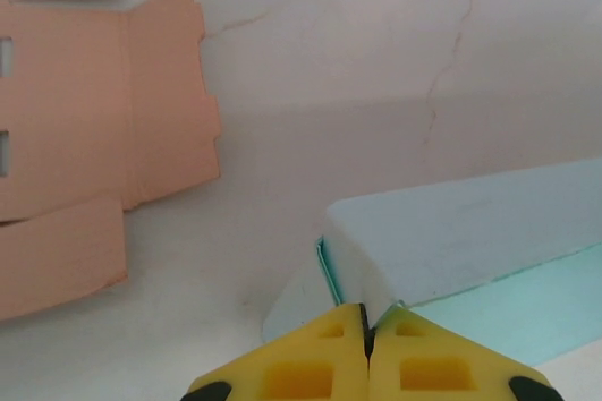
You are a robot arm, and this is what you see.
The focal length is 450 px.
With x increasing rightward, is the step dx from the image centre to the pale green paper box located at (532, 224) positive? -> Yes.
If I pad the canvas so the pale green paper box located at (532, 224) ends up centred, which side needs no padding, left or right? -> Left.
